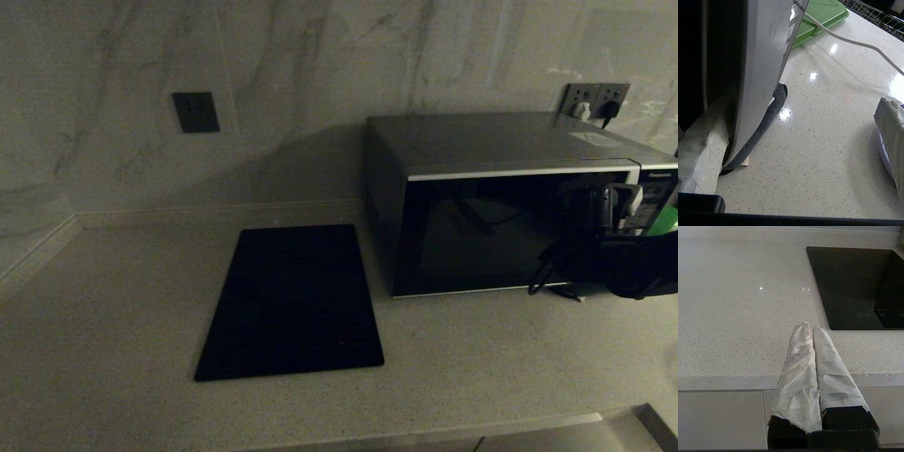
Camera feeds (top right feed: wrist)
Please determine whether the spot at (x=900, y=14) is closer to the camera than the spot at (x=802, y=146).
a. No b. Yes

a.

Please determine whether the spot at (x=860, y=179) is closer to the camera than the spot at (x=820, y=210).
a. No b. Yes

a.

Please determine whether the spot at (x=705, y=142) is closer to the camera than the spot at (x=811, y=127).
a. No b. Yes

b.

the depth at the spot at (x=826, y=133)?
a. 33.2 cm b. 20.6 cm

a.

